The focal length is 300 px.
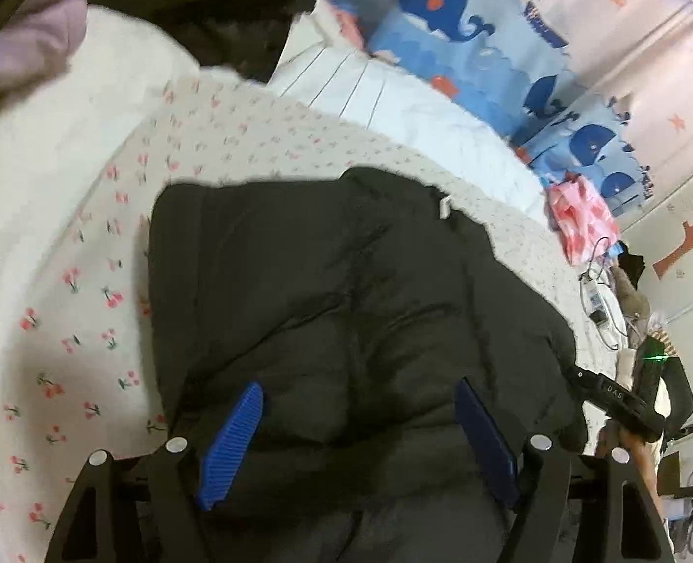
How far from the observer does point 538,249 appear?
60.8 centimetres

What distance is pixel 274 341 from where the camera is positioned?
162mm

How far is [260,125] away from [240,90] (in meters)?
0.090

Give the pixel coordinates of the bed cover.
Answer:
(88, 296)

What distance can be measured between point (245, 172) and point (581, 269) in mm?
995

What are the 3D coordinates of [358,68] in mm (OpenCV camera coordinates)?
(22, -493, 570)

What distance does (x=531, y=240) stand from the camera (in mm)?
604

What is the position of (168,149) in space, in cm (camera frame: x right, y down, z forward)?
(-17.8, -13.5, 24.4)

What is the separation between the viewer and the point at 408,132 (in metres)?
0.557

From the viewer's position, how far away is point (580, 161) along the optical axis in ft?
2.665

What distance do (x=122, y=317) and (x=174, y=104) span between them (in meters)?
0.268

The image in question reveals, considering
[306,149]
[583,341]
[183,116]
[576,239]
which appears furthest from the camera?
[576,239]

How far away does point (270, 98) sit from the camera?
0.401 m

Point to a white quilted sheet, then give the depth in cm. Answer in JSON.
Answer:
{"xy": [397, 105], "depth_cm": 58.3}

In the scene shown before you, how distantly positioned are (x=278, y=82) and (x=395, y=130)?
244 millimetres

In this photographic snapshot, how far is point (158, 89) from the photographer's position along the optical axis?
243mm

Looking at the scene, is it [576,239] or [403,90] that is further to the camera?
[576,239]

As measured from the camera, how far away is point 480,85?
76.7 centimetres

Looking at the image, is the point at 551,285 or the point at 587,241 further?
the point at 587,241
